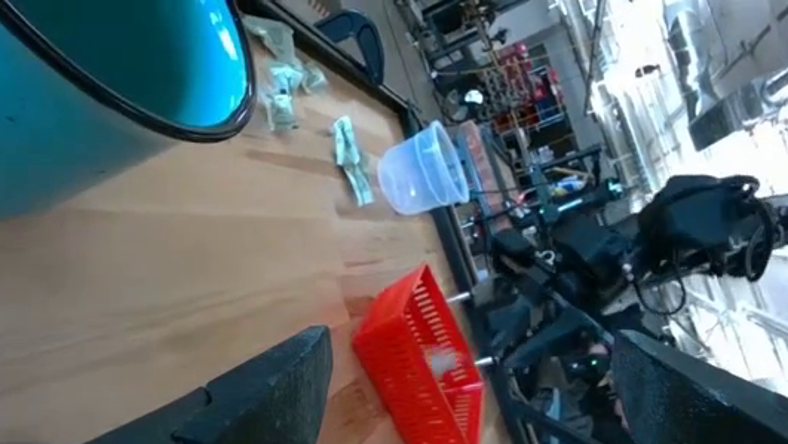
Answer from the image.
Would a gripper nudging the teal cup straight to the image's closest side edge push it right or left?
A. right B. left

B

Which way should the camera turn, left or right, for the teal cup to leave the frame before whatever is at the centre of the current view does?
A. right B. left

A

